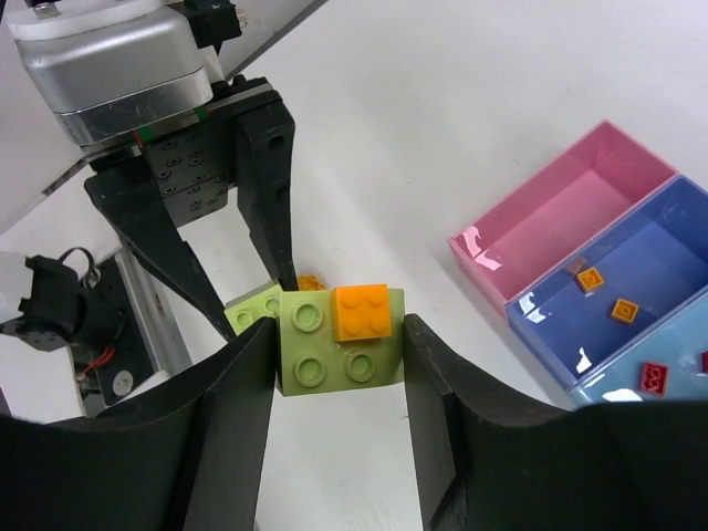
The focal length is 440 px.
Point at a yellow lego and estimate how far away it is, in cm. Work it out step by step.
Position in the image: (360, 306)
Edge pixels: (333, 314), (390, 310)
Apparent size = √((390 − 333)² + (314 − 310)²) = 57 px
True size ≈ 1.7 cm
Distance = focal length × true size / apparent size = 440 × 1.7 / 57 = 13.1 cm
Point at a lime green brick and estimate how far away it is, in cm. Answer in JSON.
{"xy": [318, 364], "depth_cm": 13.4}
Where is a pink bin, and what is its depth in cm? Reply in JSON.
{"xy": [605, 174], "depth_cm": 40.7}
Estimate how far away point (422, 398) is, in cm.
10.3
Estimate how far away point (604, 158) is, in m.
0.39
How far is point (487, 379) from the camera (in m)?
0.09
